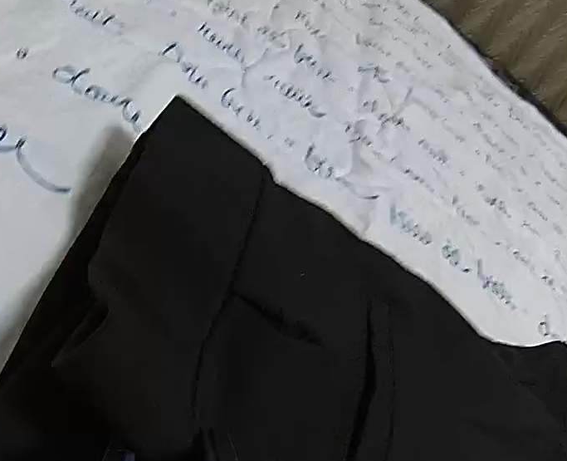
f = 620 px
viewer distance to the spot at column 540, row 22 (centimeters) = 114.0
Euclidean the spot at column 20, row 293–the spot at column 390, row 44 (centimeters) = 51.8
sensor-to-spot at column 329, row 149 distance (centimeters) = 37.7
